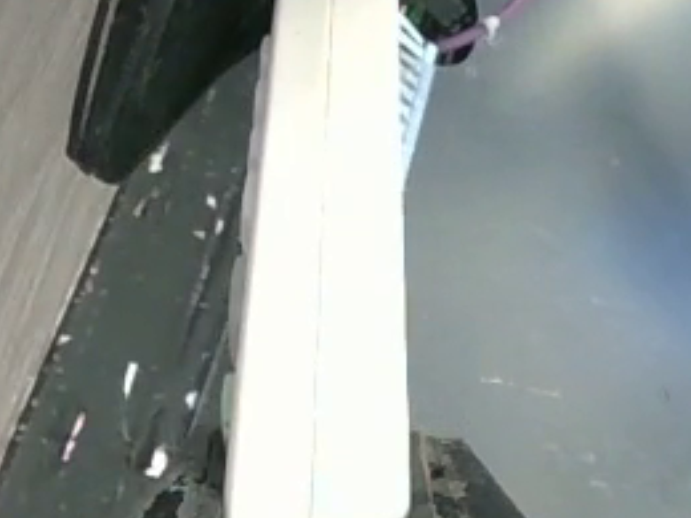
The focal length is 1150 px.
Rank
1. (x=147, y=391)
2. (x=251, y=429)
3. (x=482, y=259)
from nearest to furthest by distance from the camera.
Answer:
(x=251, y=429) < (x=147, y=391) < (x=482, y=259)

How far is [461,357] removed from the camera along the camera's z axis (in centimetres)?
55.2

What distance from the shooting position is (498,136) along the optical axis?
0.624 m

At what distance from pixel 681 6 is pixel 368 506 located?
2.496 ft

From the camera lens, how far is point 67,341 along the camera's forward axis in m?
0.419

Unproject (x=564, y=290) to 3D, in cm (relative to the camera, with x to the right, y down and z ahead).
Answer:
(11.9, 1.8, 62.3)

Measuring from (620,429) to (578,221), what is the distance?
0.390 feet

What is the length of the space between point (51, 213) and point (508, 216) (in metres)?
0.266

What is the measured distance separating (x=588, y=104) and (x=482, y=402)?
230 millimetres

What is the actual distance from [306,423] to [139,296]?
0.333m

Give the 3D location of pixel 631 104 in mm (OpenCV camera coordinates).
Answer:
(179, -96, 723)

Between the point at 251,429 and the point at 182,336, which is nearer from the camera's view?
the point at 251,429

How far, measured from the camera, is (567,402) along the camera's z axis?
0.594m

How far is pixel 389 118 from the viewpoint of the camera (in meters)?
0.157

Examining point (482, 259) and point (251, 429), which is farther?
point (482, 259)

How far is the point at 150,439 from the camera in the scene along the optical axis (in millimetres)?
429

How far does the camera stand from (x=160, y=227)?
461mm

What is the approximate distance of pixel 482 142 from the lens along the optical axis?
0.613 m

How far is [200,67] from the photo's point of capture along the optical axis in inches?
7.44

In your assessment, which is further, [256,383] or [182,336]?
[182,336]

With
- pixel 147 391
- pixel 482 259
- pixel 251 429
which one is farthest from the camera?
pixel 482 259

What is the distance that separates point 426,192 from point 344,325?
44.6 centimetres

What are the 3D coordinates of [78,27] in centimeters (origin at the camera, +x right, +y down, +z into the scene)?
(-10.7, -9.3, 46.5)
